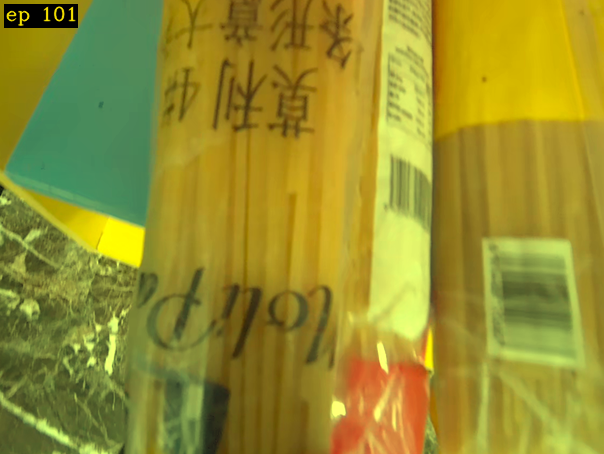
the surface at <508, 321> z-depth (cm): 13.7
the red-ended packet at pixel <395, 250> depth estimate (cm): 13.0
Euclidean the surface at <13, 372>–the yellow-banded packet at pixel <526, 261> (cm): 31.4
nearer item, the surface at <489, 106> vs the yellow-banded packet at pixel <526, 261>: yellow-banded packet at pixel <526, 261>
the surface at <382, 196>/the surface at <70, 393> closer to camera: surface at <382, 196>
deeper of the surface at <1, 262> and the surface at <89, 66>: surface at <1, 262>
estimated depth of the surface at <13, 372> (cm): 23.1
